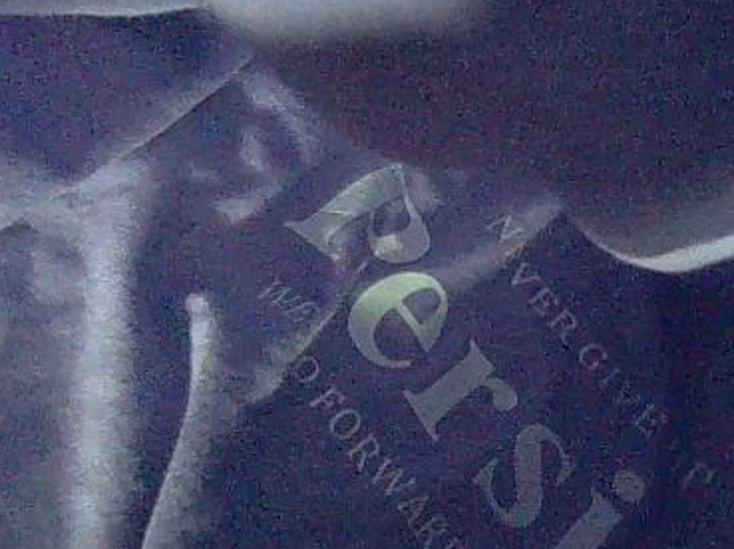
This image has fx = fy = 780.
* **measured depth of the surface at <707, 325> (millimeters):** 251
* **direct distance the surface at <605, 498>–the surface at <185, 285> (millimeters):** 135
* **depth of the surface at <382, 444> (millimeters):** 209
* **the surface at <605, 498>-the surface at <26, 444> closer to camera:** surface at <26, 444>
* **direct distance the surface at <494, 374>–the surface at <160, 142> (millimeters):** 118
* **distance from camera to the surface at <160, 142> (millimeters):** 231
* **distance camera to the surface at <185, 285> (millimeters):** 213
